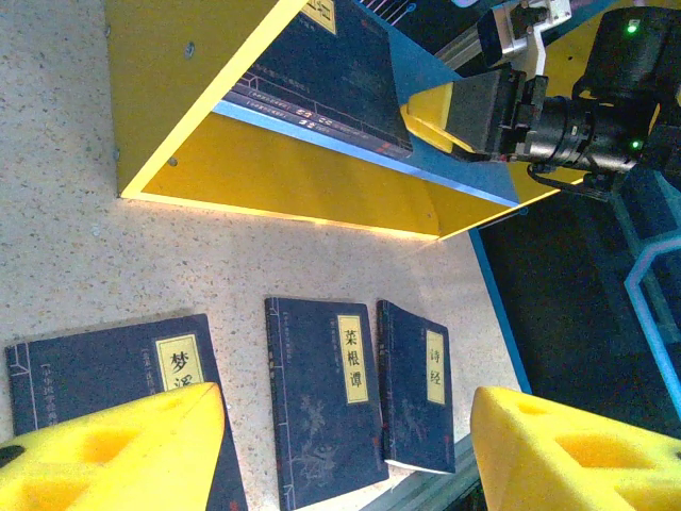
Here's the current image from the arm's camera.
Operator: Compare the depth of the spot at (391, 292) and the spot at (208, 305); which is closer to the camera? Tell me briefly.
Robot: The spot at (208, 305) is nearer the lens.
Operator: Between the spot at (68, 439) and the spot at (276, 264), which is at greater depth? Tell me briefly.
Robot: Farther: the spot at (276, 264)
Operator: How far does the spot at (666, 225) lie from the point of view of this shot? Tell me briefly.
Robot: 643 mm from the camera.
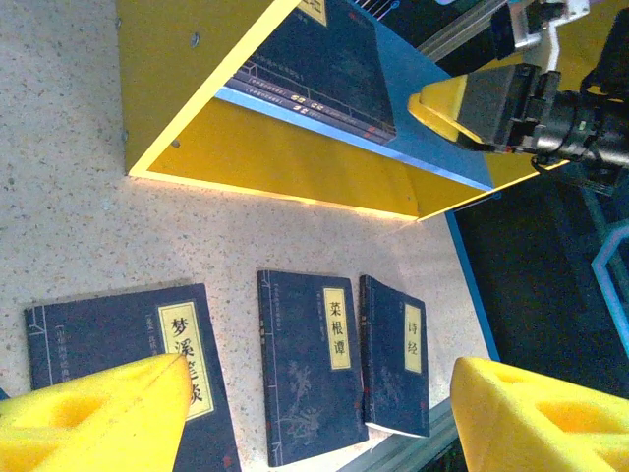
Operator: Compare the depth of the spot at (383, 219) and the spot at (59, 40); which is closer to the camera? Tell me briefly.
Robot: The spot at (59, 40) is nearer the lens.
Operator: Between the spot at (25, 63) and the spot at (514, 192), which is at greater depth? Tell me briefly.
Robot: Farther: the spot at (514, 192)
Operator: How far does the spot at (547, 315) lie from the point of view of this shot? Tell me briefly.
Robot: 718 mm from the camera.
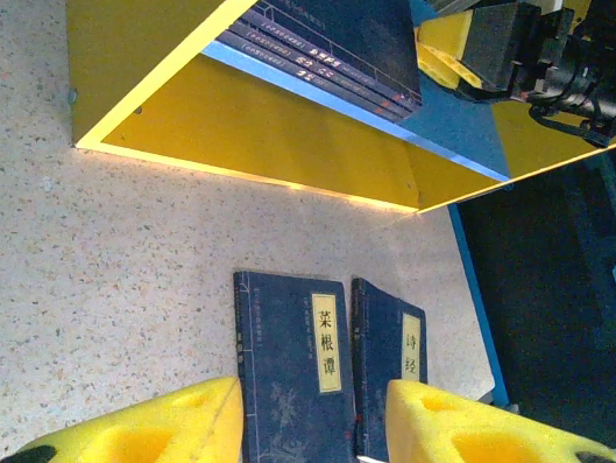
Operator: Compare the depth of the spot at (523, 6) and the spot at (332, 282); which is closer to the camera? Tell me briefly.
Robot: The spot at (523, 6) is nearer the lens.
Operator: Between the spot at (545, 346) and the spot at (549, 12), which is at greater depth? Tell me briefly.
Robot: Farther: the spot at (545, 346)
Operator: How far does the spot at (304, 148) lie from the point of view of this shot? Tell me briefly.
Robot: 495 mm from the camera.
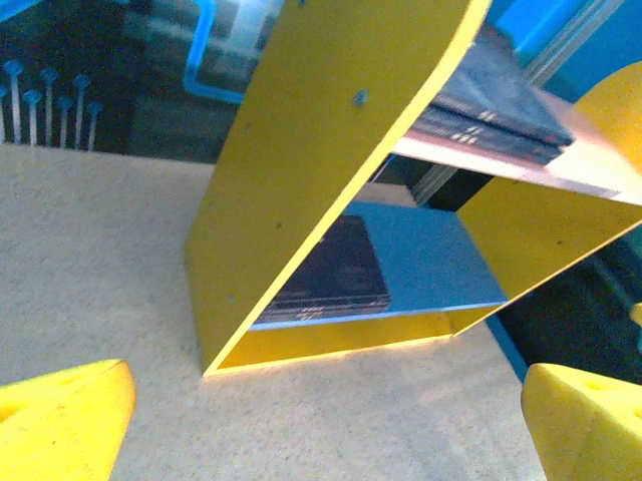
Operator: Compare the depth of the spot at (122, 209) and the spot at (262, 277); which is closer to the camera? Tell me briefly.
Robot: The spot at (262, 277) is nearer the lens.
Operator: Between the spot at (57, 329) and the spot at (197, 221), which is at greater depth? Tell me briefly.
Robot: Farther: the spot at (197, 221)
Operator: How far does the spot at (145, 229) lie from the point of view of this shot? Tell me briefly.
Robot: 582 mm from the camera.
